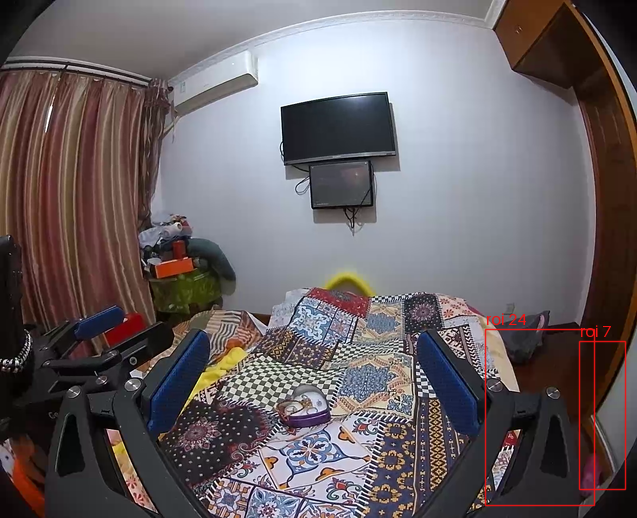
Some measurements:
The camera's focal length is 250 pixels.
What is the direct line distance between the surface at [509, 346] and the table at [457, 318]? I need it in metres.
0.88
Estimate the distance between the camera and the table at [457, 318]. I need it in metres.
0.73
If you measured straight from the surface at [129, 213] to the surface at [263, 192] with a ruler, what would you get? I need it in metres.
1.16
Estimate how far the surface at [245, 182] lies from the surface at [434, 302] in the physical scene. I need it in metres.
1.52
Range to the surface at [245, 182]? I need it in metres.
1.75
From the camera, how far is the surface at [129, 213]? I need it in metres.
1.59
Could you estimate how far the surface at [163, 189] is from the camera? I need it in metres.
2.01
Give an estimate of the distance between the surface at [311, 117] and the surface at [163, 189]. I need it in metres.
1.57
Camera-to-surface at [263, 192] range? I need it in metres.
1.72
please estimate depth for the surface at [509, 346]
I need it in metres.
1.10
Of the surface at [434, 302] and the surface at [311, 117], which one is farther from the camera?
surface at [311, 117]
